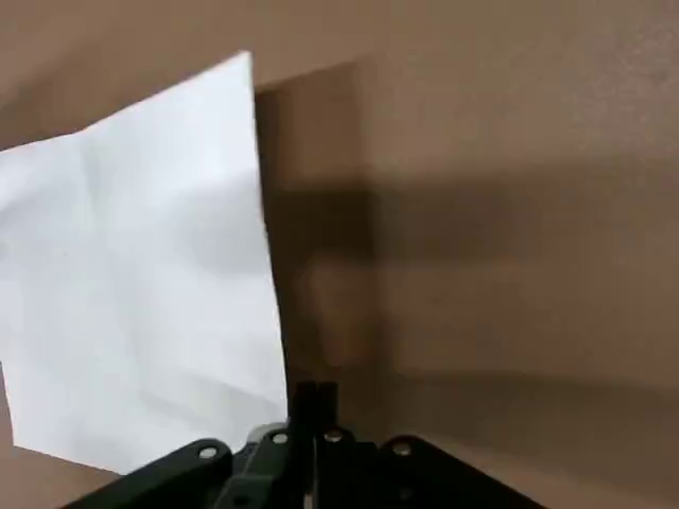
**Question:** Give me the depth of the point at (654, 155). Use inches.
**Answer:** 4.1 inches

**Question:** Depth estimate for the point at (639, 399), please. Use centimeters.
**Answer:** 11.8 centimeters

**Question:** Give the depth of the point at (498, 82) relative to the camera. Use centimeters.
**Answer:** 11.8 centimeters

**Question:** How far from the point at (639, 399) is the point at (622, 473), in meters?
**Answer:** 0.026 meters

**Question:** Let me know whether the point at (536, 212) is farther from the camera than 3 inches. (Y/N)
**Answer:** Y

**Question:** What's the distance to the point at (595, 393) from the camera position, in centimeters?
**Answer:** 12.4 centimeters

